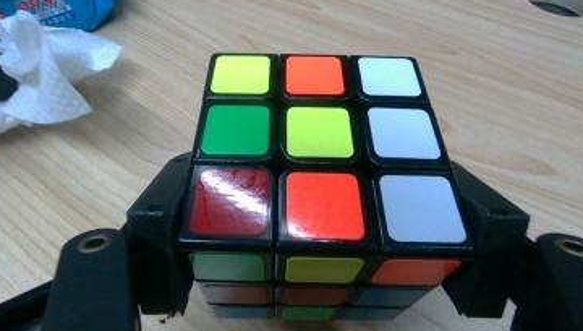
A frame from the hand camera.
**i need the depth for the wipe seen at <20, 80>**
It's roughly 5.8 inches from the lens.

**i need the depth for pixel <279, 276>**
It's roughly 3.0 inches from the lens.

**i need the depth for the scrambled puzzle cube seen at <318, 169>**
It's roughly 3.1 inches from the lens.

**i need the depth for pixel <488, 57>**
It's roughly 8.7 inches from the lens.

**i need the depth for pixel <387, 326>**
It's roughly 5.1 inches from the lens.

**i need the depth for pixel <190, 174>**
It's roughly 2.9 inches from the lens.

